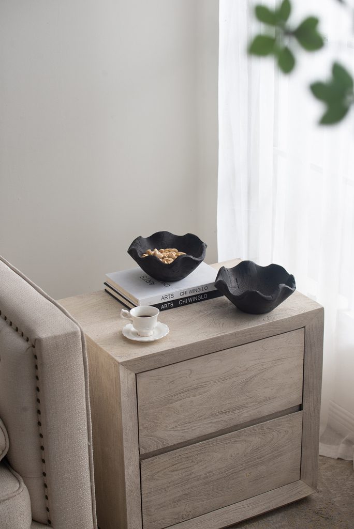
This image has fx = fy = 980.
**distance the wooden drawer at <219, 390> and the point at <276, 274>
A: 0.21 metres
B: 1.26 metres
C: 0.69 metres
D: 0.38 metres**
D

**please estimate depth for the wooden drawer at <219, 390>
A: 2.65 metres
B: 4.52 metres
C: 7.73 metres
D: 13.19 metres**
A

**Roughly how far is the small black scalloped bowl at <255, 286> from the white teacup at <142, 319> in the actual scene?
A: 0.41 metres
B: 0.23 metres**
A

